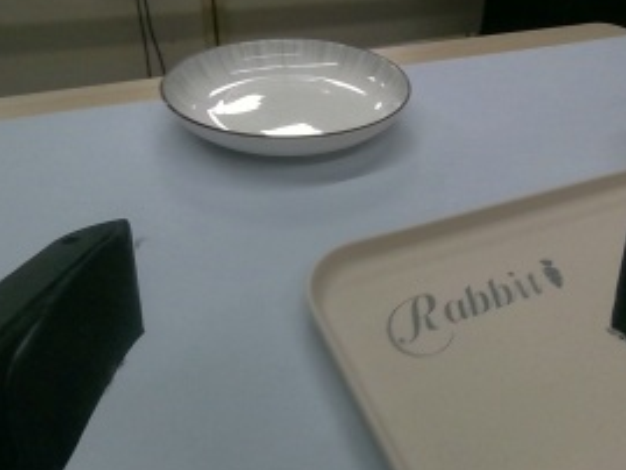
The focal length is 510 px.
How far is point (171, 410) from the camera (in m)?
0.195
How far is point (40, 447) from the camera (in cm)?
6.2
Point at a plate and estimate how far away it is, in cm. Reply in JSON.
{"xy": [287, 94], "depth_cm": 41.2}
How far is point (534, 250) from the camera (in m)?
0.270
